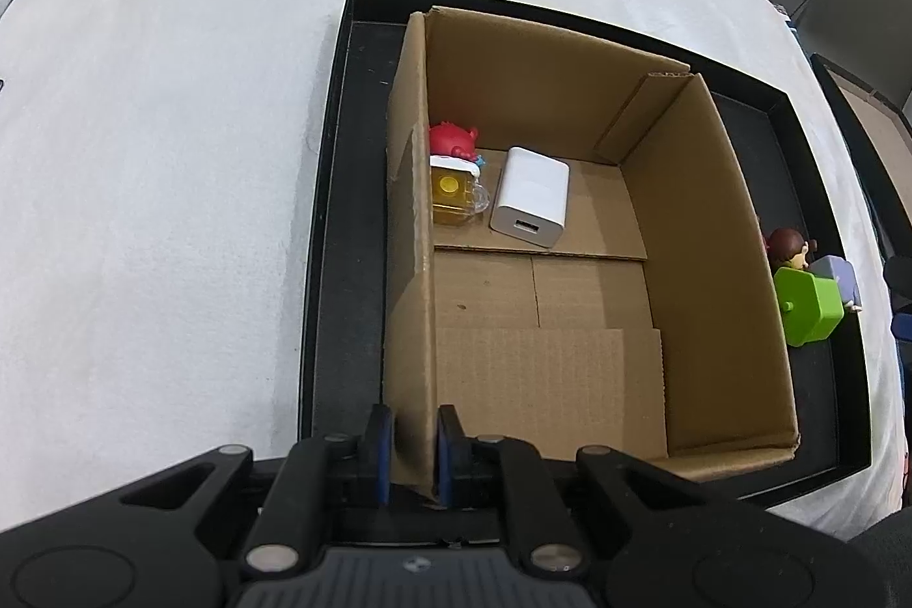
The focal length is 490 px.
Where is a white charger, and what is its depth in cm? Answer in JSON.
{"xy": [530, 208], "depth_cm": 23.9}
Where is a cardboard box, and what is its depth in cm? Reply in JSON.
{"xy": [638, 338], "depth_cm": 24.5}
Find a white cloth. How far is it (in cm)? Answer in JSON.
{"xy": [103, 273], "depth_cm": 23.2}
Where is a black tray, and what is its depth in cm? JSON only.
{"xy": [342, 353], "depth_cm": 23.8}
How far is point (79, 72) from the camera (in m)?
0.276
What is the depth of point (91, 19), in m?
0.295
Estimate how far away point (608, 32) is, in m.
0.317
